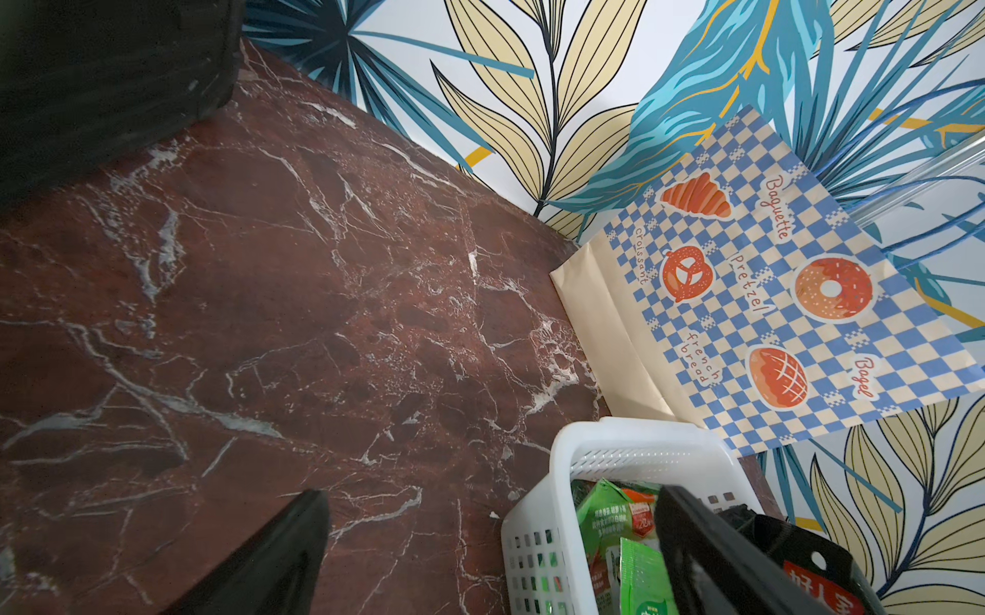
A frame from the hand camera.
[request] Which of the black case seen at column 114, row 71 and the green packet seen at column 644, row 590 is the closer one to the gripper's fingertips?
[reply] green packet
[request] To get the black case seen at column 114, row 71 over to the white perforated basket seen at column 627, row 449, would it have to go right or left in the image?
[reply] right
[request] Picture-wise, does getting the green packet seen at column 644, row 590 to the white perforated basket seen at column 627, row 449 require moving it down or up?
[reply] up
